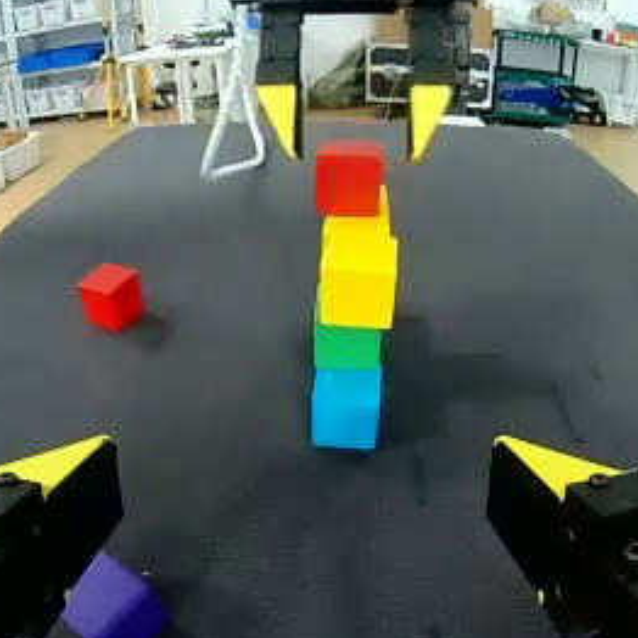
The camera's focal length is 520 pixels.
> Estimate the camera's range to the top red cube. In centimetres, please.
Maybe 23.3 centimeters.
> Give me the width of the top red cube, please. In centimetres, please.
My estimate is 3.1 centimeters.
